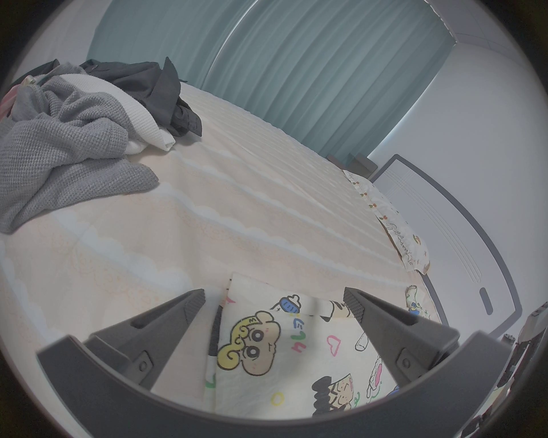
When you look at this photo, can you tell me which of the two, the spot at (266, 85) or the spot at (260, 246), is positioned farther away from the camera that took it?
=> the spot at (266, 85)
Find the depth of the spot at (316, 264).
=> 7.0 inches
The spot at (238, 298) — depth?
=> 4.1 inches
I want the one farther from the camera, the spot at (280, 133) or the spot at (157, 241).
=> the spot at (280, 133)
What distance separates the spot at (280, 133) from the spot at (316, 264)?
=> 31.3 inches
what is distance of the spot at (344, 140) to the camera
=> 49.1 inches
